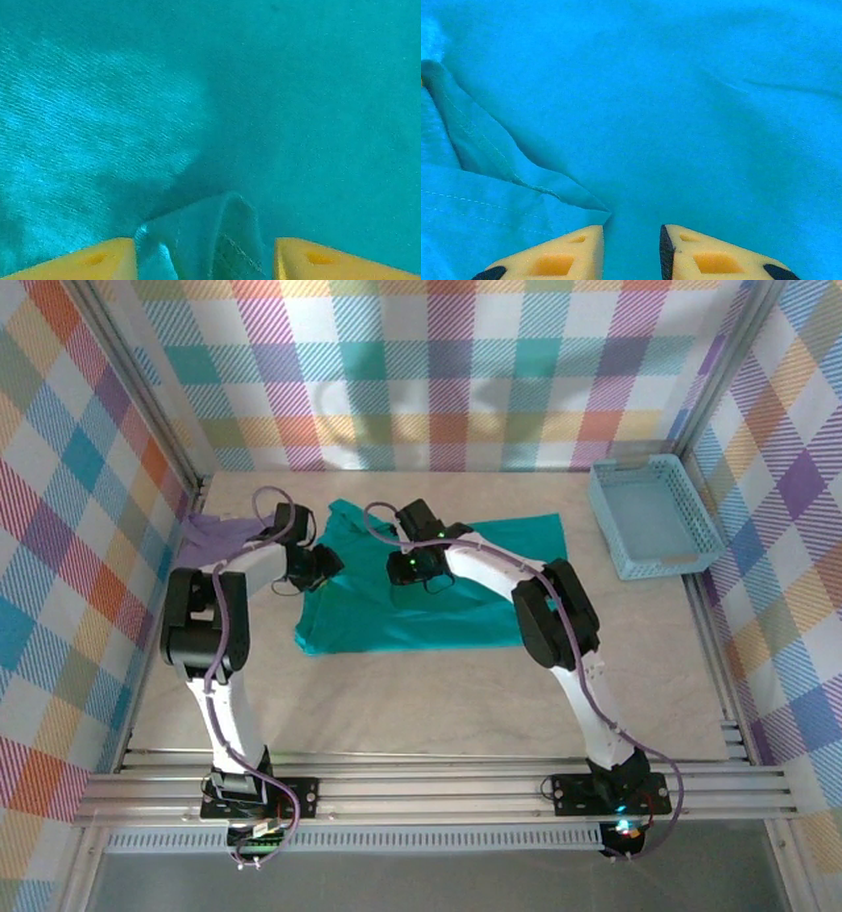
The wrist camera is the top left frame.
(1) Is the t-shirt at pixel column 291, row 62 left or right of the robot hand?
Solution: right
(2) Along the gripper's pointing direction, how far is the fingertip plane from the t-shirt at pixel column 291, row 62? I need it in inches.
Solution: around 1.6 inches
